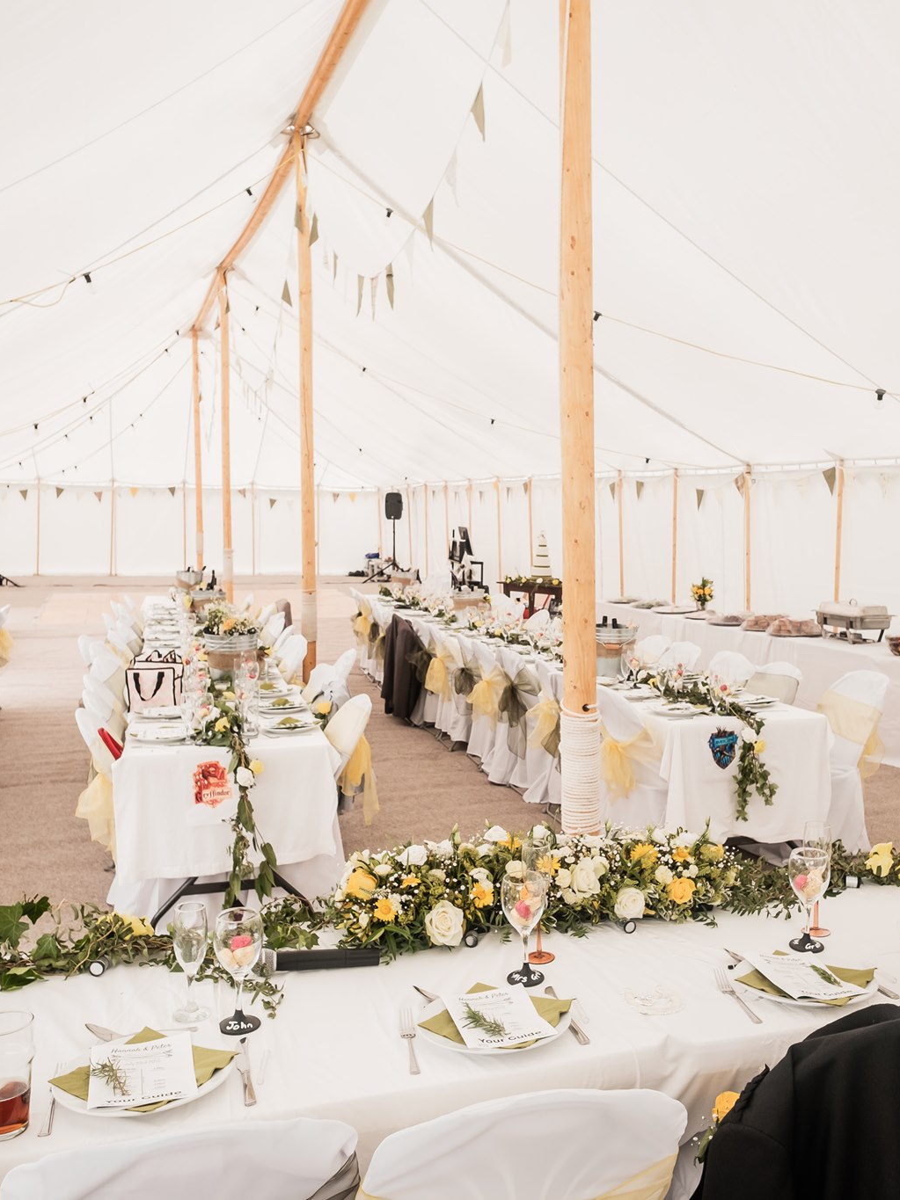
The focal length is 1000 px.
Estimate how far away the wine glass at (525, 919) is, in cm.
201.2
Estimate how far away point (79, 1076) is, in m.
1.676
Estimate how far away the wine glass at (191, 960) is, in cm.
185.0
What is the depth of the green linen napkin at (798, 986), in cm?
201.0
